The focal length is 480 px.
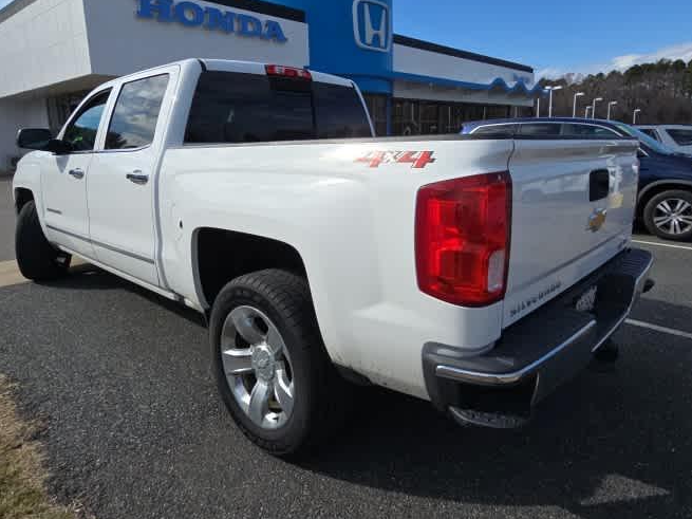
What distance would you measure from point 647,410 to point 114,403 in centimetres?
308

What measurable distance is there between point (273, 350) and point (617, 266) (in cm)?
199

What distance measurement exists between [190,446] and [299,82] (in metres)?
2.49

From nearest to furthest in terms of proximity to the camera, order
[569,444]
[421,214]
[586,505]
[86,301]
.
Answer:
[421,214] < [586,505] < [569,444] < [86,301]

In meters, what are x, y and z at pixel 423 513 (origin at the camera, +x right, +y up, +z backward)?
(0.33, -1.05, -2.15)

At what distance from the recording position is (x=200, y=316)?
420cm

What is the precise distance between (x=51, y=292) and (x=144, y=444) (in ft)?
9.94

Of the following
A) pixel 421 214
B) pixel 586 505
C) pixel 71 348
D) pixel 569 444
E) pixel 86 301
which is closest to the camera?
pixel 421 214

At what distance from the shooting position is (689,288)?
4839 millimetres

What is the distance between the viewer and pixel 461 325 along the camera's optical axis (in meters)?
1.72

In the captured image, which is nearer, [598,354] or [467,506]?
[467,506]

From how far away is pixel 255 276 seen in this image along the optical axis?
236cm

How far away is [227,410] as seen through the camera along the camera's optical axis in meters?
2.82

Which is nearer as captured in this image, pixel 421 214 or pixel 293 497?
pixel 421 214

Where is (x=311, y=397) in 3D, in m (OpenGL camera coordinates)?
(-0.15, -0.58, -2.18)

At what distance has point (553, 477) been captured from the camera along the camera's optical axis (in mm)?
2326

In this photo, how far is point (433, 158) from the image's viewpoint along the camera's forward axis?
1.69 m

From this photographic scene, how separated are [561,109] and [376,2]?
5545cm

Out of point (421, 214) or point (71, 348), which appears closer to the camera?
point (421, 214)

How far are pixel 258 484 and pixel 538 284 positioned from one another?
153 centimetres

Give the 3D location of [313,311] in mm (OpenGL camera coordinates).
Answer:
(-142, -219, -2208)

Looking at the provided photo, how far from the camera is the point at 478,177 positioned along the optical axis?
1.62m

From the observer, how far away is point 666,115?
58545 mm
